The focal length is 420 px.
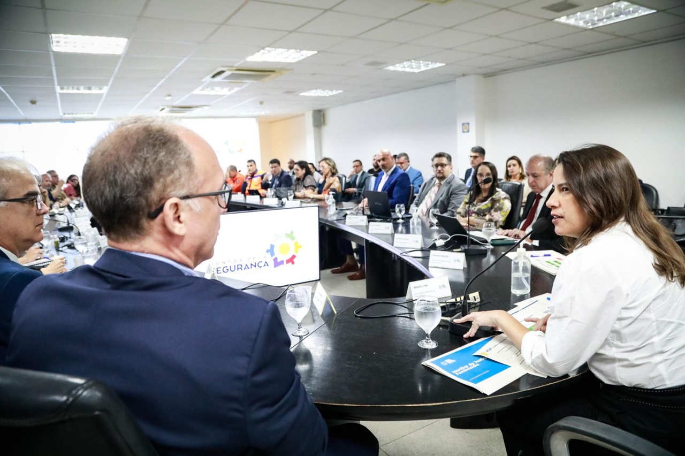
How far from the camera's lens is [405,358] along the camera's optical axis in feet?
3.78

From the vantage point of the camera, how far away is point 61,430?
50 centimetres

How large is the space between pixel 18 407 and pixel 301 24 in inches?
164

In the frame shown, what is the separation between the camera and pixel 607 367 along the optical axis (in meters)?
1.08

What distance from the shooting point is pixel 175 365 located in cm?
64

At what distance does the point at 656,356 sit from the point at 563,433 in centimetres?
35

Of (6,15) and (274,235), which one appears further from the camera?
(6,15)

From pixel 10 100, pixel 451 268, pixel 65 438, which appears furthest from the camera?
pixel 10 100

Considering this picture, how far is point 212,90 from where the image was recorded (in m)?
7.65

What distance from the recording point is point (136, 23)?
147 inches

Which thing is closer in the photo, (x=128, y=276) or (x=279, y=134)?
(x=128, y=276)

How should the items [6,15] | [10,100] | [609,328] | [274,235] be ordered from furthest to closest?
[10,100], [6,15], [274,235], [609,328]

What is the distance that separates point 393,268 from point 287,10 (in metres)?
2.41

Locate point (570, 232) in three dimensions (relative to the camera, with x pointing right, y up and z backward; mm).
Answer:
(722, -13, -1321)

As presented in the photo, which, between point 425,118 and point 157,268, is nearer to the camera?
point 157,268

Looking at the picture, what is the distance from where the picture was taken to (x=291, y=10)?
3.64m

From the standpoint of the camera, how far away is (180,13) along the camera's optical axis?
354 cm

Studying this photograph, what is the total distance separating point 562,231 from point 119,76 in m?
6.37

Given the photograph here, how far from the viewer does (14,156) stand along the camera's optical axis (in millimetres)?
1758

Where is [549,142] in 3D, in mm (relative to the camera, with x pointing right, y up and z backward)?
(3275, 1351, -6609)

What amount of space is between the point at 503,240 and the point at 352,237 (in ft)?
4.63

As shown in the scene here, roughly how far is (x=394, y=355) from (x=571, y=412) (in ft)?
1.62

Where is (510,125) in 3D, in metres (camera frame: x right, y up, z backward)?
(2.88, 1.76, -7.16)
